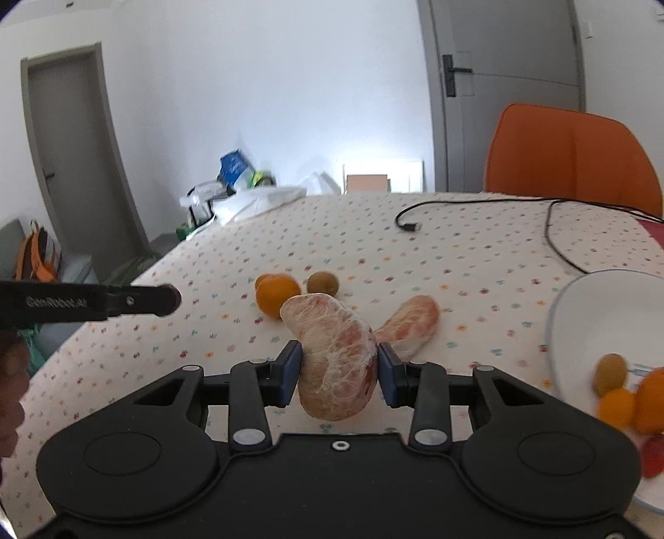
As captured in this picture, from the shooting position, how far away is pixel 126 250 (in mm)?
2269

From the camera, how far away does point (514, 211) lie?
15.58 inches

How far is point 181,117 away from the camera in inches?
73.49

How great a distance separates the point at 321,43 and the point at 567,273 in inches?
68.92

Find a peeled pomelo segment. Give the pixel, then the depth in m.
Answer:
[336, 344], 0.127 m

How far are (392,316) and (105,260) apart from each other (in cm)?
275.4

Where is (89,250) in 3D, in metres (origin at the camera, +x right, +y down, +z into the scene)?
(-2.064, -0.199, 1.913)

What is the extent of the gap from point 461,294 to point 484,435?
0.216m

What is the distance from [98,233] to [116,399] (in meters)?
2.601

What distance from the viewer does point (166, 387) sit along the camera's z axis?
75 mm

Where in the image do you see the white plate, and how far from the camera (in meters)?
(581, 315), 0.168 meters

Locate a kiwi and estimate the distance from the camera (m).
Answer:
(323, 283), 0.267 m

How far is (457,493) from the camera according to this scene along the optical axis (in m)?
0.040

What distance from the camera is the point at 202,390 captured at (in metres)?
0.081

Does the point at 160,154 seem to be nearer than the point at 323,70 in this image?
No

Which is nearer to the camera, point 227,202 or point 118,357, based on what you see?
point 118,357

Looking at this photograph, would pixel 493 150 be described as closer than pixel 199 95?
Yes

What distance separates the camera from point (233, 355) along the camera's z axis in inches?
9.02

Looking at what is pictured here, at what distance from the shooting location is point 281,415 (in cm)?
17.7

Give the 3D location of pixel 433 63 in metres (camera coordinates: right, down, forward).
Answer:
(0.476, -1.088, 1.273)
